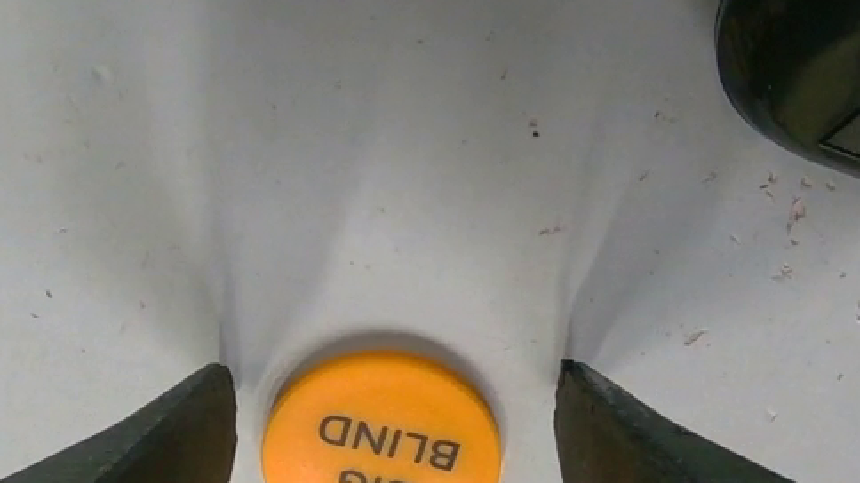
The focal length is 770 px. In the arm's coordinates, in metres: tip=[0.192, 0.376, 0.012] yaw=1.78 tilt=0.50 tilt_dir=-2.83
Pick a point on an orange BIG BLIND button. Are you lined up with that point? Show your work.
Orange BIG BLIND button: at (382, 441)
Where the gripper would land: (394, 380)
Gap right in the image ≈ -0.002 m
Gap up in the image ≈ -0.012 m
Image right, in the arm's axes = (cos(yaw), sin(yaw)) = (cos(1.78), sin(1.78)) = (-0.208, 0.978)
Image up, in the arm's axes = (-sin(yaw), cos(yaw)) = (-0.978, -0.208)
Move = gap right × image right + gap up × image up = -0.002 × (-0.208, 0.978) + (-0.012) × (-0.978, -0.208) = (0.012, 0.001) m
New position = tip + move = (0.192, 0.376) + (0.012, 0.001) = (0.204, 0.377) m
Distance to move = √(0.012² + 0.001²) = 0.012 m
Lined up (within 0.02 m)? 0.012 < 0.02, so yes
